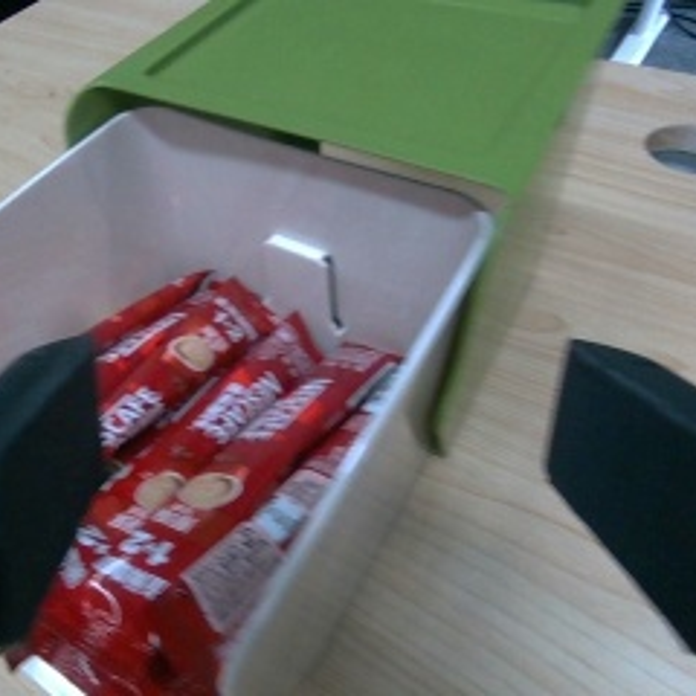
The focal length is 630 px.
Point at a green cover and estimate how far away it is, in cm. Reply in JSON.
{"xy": [427, 82], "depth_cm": 19.3}
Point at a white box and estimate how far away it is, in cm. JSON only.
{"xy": [163, 201], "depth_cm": 23.7}
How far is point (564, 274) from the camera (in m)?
0.307
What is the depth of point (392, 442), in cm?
15.3
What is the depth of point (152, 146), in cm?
22.1
